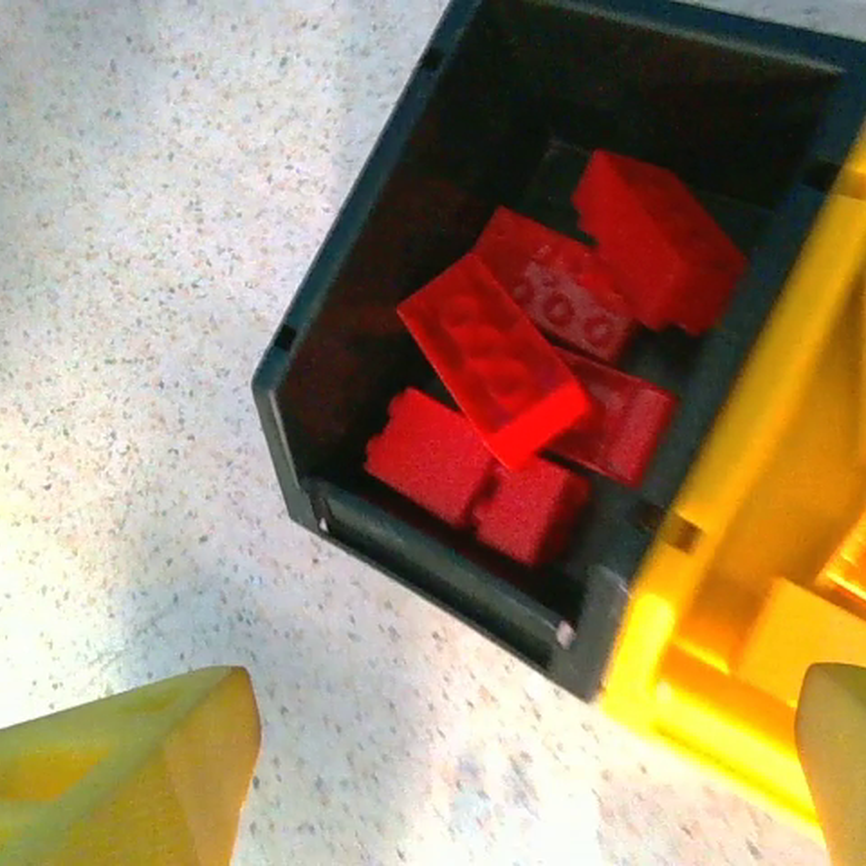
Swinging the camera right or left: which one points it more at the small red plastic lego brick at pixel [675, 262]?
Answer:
right
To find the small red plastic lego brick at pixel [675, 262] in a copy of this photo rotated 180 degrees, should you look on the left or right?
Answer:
left
